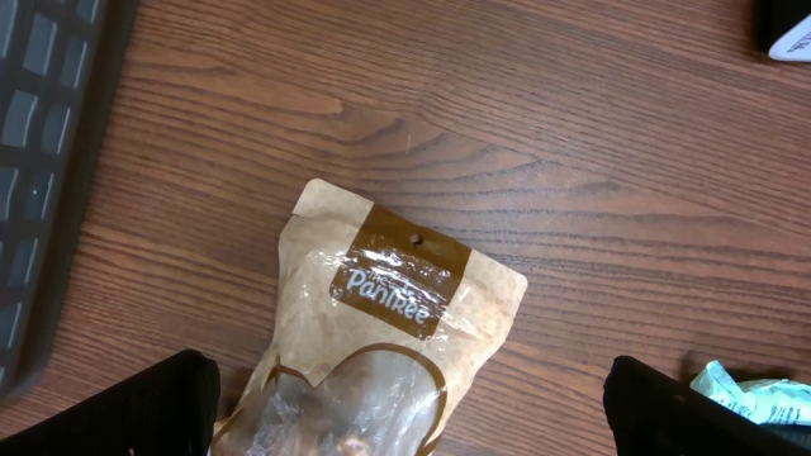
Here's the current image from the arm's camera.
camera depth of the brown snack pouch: 25.0 cm
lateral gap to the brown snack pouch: 0.5 cm left
